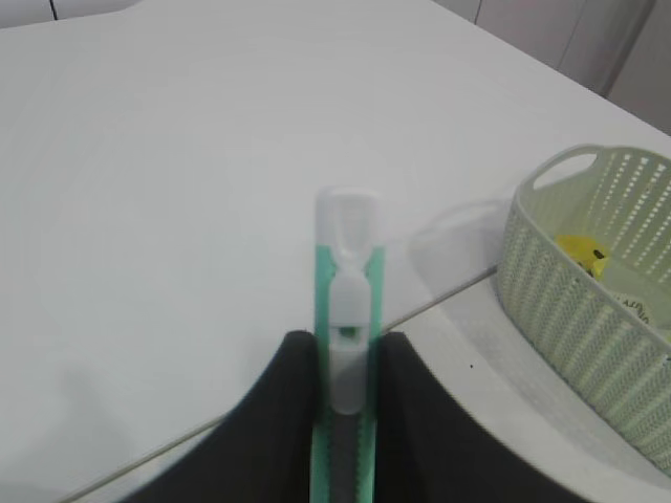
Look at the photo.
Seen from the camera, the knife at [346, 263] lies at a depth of 11 centimeters.
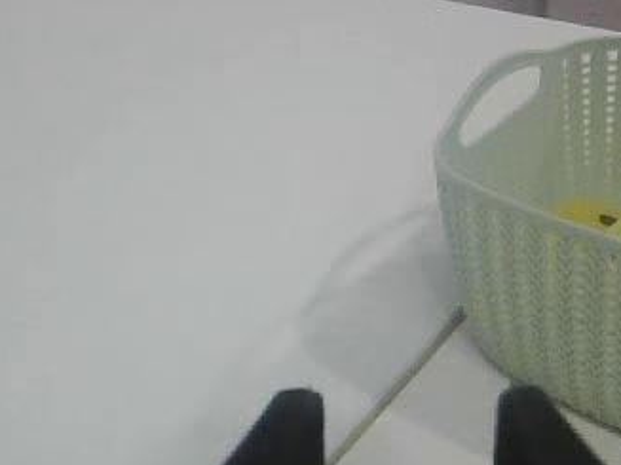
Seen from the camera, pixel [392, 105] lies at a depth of 58 centimeters.
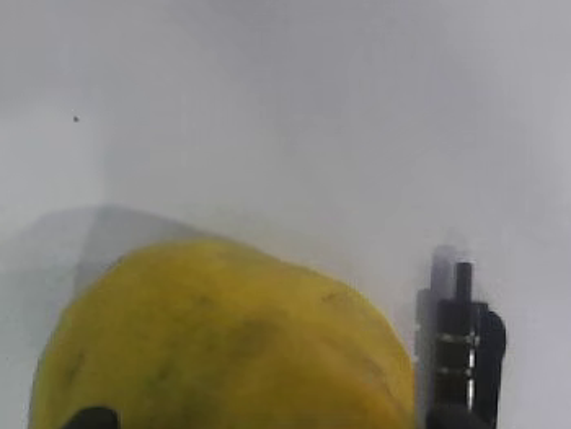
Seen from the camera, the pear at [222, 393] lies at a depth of 11 centimeters.
